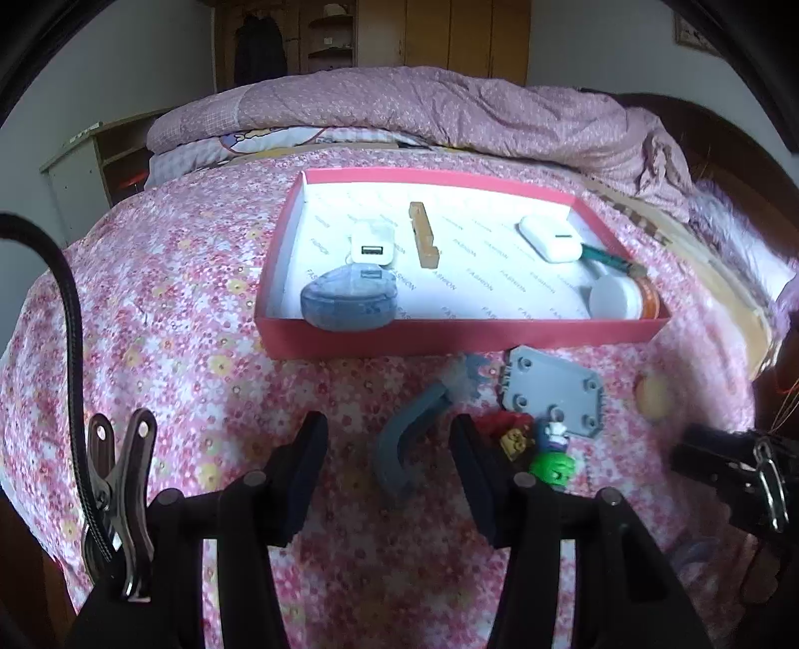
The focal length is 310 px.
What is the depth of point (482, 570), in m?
0.099
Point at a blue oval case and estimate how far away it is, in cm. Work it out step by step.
Pixel: (350, 300)
Opposite edges: (300, 297), (396, 297)
Size in pixels = 396 - 300 = 96 px
Physical size: about 3.8 cm
Distance = focal length * physical size / size in pixels = 310 * 3.8 / 96 = 12.3 cm
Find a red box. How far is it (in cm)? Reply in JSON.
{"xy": [465, 340], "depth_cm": 15.0}
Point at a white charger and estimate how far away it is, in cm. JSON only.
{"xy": [372, 245], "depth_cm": 17.3}
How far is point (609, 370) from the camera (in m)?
0.164
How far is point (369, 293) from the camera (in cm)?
12.1
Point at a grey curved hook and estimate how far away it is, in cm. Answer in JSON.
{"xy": [389, 446], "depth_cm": 11.9}
